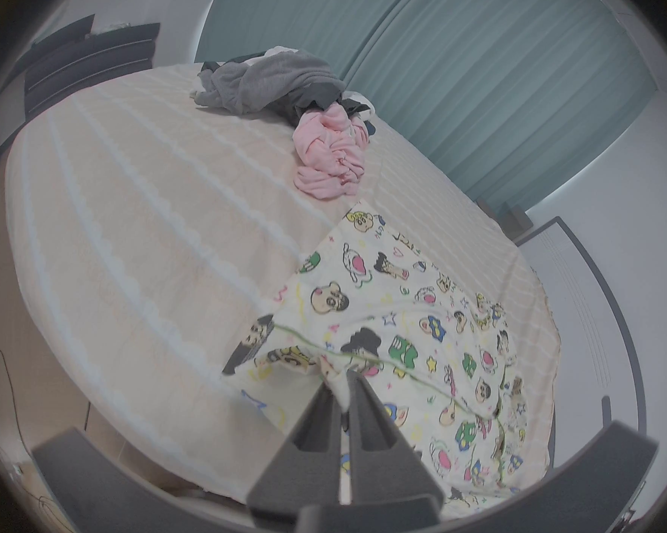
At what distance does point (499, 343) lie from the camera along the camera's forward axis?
0.333 meters

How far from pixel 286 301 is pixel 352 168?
27.7 cm

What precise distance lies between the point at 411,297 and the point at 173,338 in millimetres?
298

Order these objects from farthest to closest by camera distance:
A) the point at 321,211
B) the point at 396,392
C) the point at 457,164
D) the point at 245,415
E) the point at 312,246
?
the point at 457,164 > the point at 321,211 > the point at 312,246 > the point at 396,392 > the point at 245,415

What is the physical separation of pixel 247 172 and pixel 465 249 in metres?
0.607

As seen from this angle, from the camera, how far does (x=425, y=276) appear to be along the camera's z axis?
1.078 ft

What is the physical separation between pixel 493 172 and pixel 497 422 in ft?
5.497

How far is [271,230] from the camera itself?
0.230 meters

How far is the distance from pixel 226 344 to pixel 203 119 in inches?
15.72

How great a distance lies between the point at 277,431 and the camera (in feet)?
0.421

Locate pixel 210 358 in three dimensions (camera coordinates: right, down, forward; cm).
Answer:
(-10.2, 7.4, 13.6)

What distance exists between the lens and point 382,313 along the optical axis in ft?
0.786

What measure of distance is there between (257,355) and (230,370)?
0.086ft

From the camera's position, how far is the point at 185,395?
11.2 cm

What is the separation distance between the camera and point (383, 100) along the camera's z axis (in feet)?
3.549

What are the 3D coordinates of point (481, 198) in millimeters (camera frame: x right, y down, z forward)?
(1256, -597, 1355)

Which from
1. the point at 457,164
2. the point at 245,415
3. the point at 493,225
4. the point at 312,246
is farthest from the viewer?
the point at 457,164

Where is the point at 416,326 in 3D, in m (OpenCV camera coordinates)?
(0.119, 0.086, 0.259)

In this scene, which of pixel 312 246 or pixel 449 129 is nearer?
pixel 312 246

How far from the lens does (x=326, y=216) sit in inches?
11.39

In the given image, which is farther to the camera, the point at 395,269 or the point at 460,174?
the point at 460,174

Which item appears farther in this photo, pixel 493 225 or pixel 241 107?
pixel 493 225

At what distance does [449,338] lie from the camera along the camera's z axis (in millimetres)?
281
